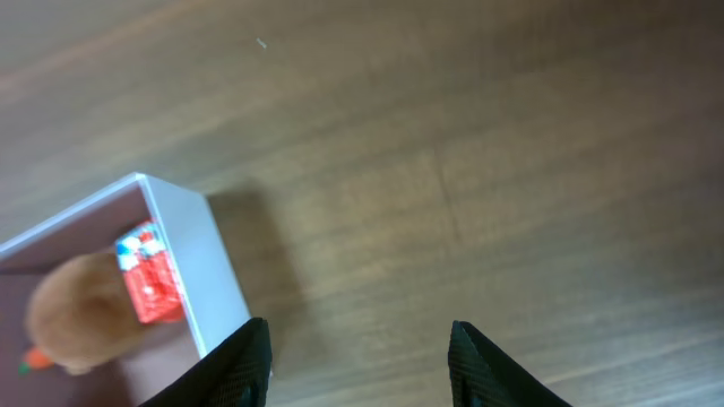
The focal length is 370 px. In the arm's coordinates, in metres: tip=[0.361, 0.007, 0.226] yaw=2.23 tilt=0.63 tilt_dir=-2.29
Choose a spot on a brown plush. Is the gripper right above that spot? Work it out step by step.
Brown plush: at (84, 327)
Where the gripper would land: (396, 290)
Error right in the picture: about -0.250 m
Error up in the picture: about -0.030 m
Picture right, in the arm's axes = (cos(yaw), sin(yaw)) = (cos(2.23), sin(2.23)) = (-0.612, 0.790)
Picture up, in the arm's axes = (-sin(yaw), cos(yaw)) = (-0.790, -0.612)
Move = error right * picture right + error up * picture up = -0.250 * (-0.612, 0.790) + (-0.030) * (-0.790, -0.612) = (0.177, -0.179) m
New position = tip + move = (0.361, 0.007) + (0.177, -0.179) = (0.538, -0.172) m
Distance to move = sqrt(0.177^2 + (-0.179)^2) = 0.252 m
Lined up (within 0.02 m)? 0.252 >= 0.02, so no
